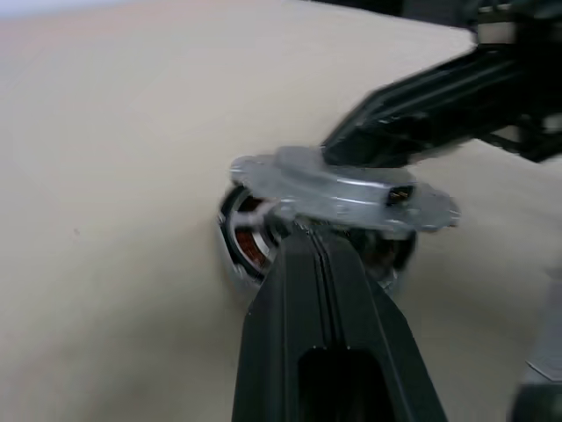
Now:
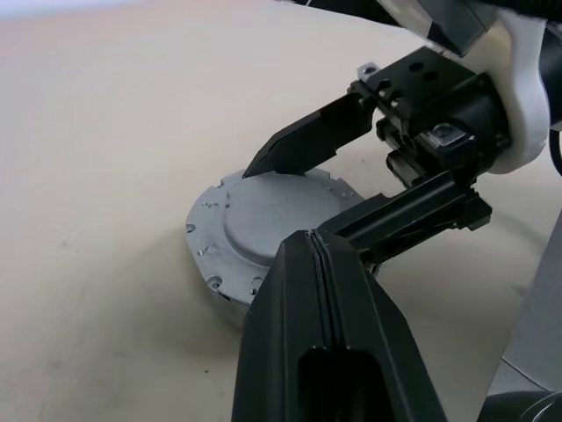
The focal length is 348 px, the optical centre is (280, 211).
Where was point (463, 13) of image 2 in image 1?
out of view
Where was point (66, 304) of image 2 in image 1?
[48, 312]
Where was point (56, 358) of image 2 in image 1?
[34, 370]
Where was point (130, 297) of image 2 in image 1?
[122, 302]
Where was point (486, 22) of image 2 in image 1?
out of view
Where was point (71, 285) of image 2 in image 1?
[54, 291]
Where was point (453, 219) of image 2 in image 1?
moved
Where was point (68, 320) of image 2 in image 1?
[49, 329]
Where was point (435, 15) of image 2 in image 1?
out of view
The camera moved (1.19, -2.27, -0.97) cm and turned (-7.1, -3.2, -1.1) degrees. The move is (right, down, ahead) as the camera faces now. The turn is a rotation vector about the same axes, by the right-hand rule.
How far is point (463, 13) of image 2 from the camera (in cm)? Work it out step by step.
In image 1: out of view, so can't triangulate
Depth by eye ≈ 9.6 cm
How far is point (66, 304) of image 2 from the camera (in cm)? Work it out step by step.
In image 1: (48, 312)
Lens distortion: small
With the camera's turn undone = (48, 312) rotated by (7.1, 3.2, 1.1) degrees = (79, 260)
Parallax in y = 260 - 304 = -44 px
Pixels from centre = 260 - 211 = 49 px
Depth = (focal length * move down - pixels from centre * move ahead) / parallax = (348 * (-2.27) - 49 * (-0.97)) / (-44) = (-789.96 - (-47.53)) / (-44) = -742.43 / (-44) = 16.9 cm
